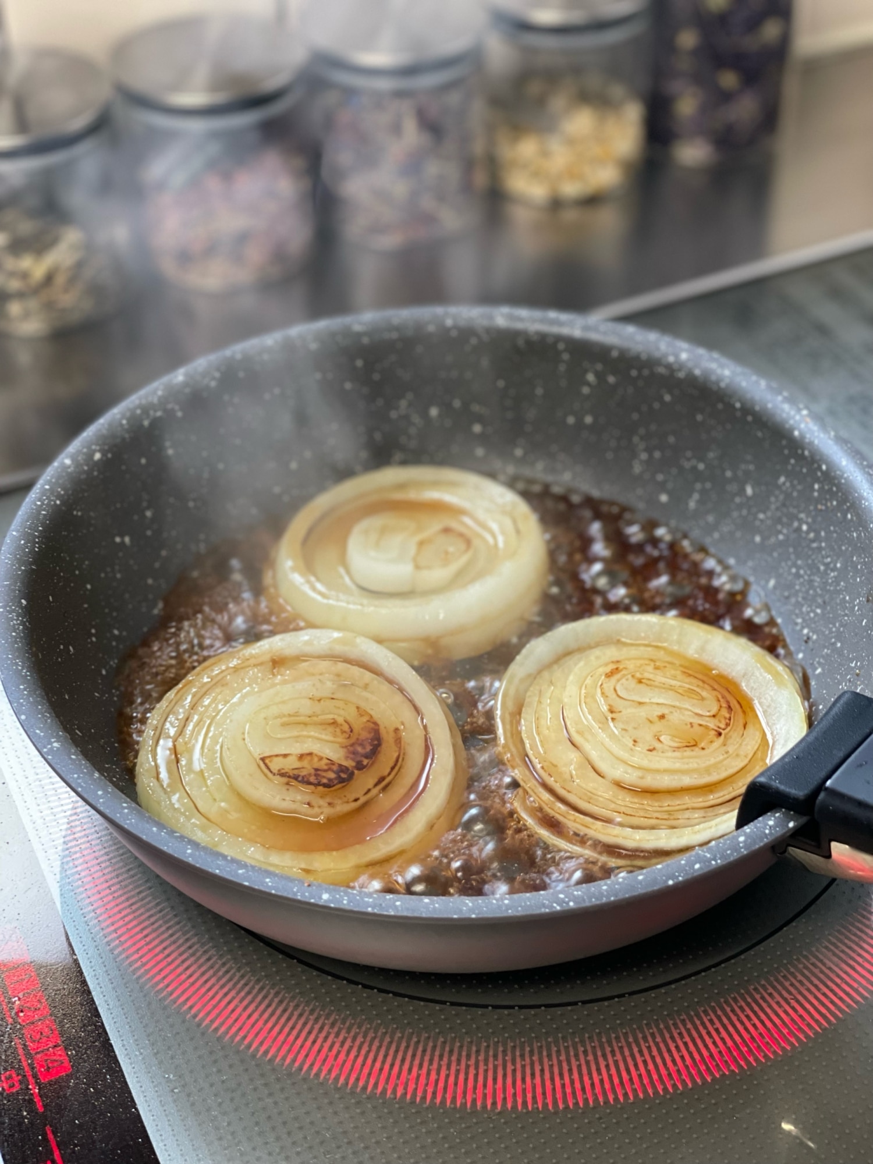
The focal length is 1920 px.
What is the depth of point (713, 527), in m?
0.667
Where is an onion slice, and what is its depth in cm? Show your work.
Pixel: (304, 755)
Edge pixels: (141, 746), (464, 767)
Size in the image = √((464 − 141)² + (767 − 746)²) = 324 px
Real size ≈ 9.7 cm
Distance = focal length × real size / size in the image = 1920 × 9.7 / 324 = 57.5 cm
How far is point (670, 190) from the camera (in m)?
0.890
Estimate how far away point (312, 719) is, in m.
0.578
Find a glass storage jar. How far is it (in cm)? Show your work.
Pixel: (216, 150)
Edge pixels: (193, 17), (240, 287)
Size in the image = √((240 − 193)² + (287 − 17)²) = 274 px
Real size ≈ 11.2 cm
Distance = focal length × real size / size in the image = 1920 × 11.2 / 274 = 78.5 cm
